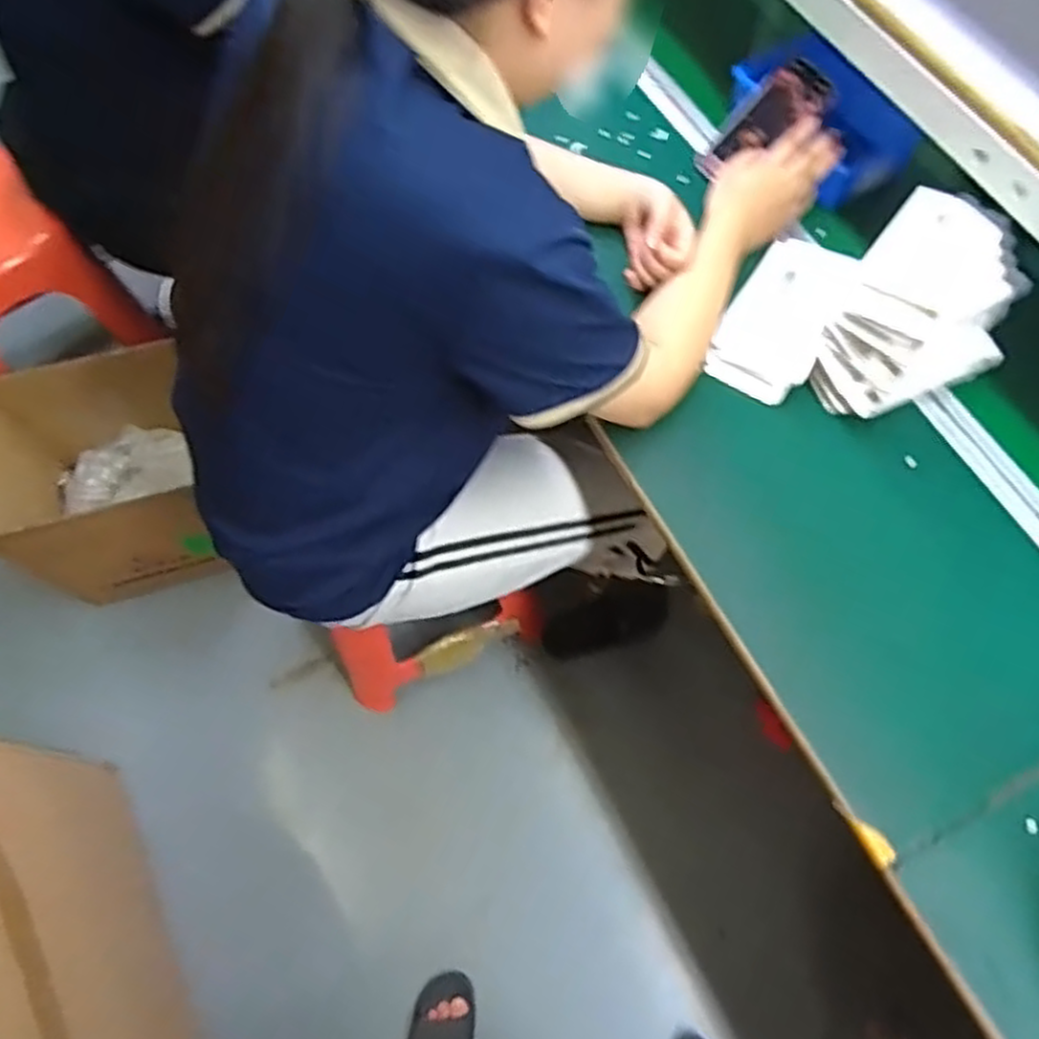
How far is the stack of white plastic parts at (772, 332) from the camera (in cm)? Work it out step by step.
Edge pixels: (817, 244), (742, 393)
Actual size ≈ 17.2 cm
Size in pixels = √((817 - 742)² + (393 - 244)²) = 167 px
Focal length ≈ 740 px
Distance from the camera = focal length · actual size / size in pixels = 740 · 17.2 / 167 = 76.2 cm
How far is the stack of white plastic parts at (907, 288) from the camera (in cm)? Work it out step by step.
Edge pixels: (974, 200), (862, 419)
Actual size ≈ 23.1 cm
Size in pixels = √((974 - 862)² + (419 - 200)²) = 246 px
Distance from the camera = focal length · actual size / size in pixels = 740 · 23.1 / 246 = 69.5 cm
